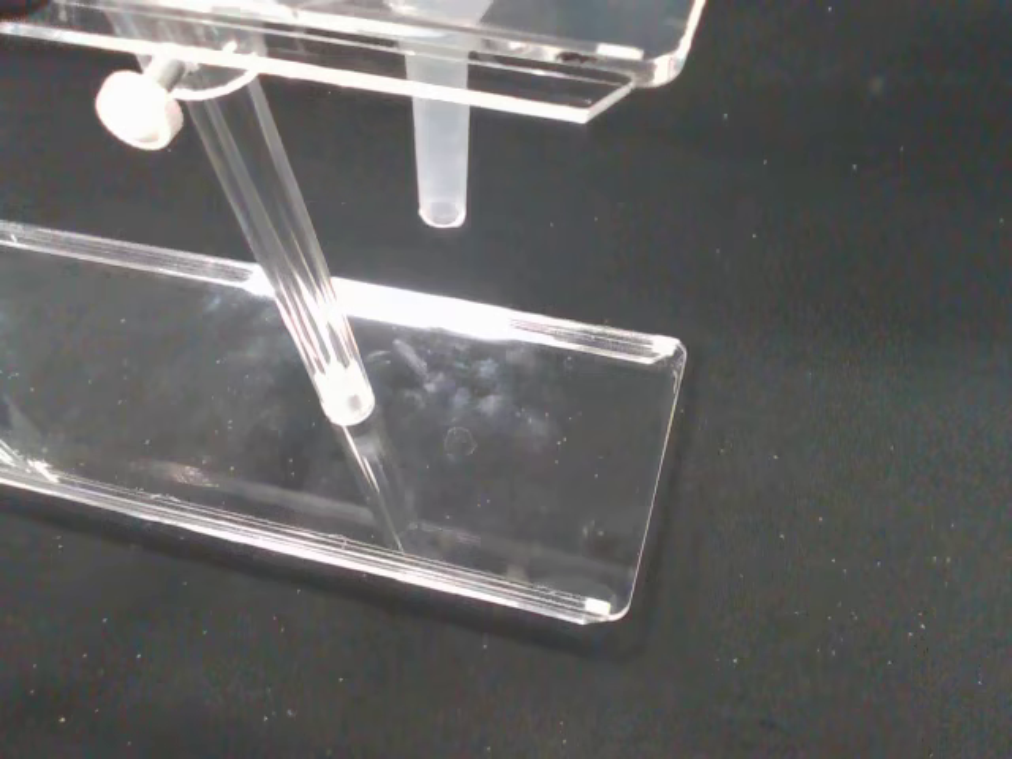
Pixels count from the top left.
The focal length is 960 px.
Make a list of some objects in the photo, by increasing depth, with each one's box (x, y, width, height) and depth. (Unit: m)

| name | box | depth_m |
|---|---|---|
| white plastic screw | [95, 60, 92, 90] | 0.164 |
| translucent plastic tube | [188, 81, 187, 346] | 0.199 |
| clear acrylic stand | [0, 0, 702, 623] | 0.309 |

